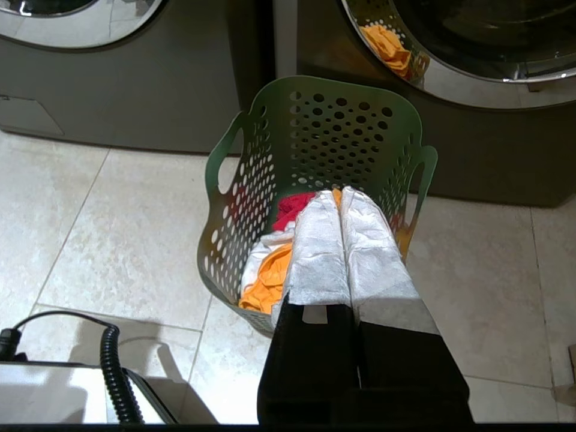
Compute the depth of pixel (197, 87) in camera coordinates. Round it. about 74 cm
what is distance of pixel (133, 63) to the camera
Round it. about 70 cm
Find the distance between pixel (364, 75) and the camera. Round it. about 63 cm
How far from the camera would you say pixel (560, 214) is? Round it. about 86 cm
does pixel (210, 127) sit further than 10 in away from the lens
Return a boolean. true
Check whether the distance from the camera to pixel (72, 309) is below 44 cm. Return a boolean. false
